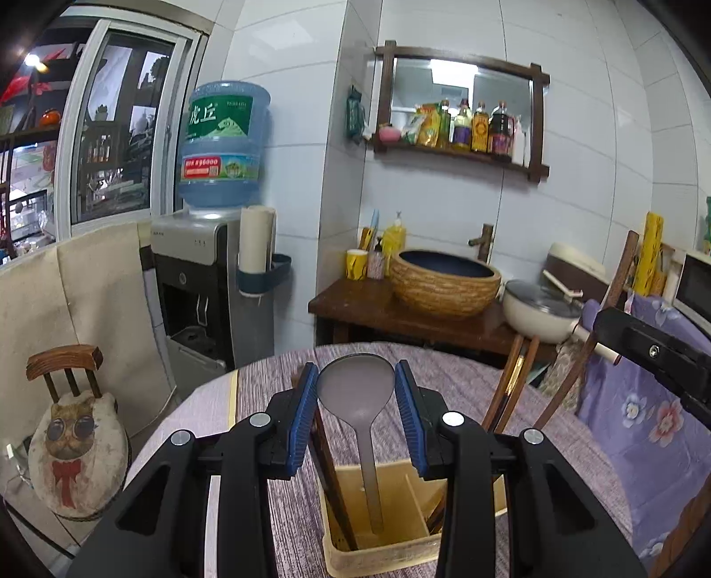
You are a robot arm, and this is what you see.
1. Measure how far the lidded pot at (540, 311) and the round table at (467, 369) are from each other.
30.2 centimetres.
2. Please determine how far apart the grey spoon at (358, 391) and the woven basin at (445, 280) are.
65.6 centimetres.
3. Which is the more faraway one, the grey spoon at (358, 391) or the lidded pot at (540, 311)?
The lidded pot.
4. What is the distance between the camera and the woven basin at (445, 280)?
71.8 centimetres.
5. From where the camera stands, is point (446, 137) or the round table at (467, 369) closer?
The round table at (467, 369).
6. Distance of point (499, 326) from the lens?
77.6 centimetres.
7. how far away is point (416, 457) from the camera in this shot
7.2 centimetres.
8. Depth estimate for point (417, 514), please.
15.4 centimetres.
